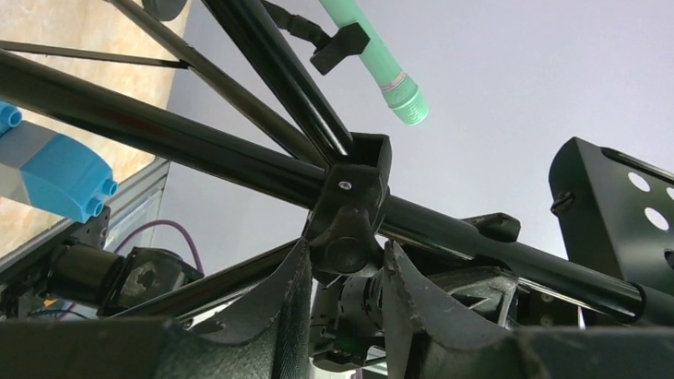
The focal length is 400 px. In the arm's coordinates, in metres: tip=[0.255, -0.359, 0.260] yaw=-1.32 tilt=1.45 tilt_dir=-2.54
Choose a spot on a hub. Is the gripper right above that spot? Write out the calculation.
Hub: pixel (349, 198)
Going straight down, the gripper lands at: (311, 239)
Error right in the image ≈ 0.017 m
Error up in the image ≈ -0.006 m (as if seen from straight overhead; perspective puts the point's pixel above the landing spot)
Image right, in the arm's axes = (cos(yaw), sin(yaw)) = (cos(-1.32), sin(-1.32)) = (0.248, -0.969)
Image up, in the arm's axes = (-sin(yaw), cos(yaw)) = (0.969, 0.248)
Move = error right × image right + error up × image up = 0.017 × (0.248, -0.969) + (-0.006) × (0.969, 0.248) = (-0.002, -0.018) m
New position = tip + move = (0.255, -0.359) + (-0.002, -0.018) = (0.253, -0.377) m
Length of the move = √((-0.002)² + (-0.018)²) = 0.018 m
Lined up (within 0.02 m)? 0.018 < 0.02, so yes
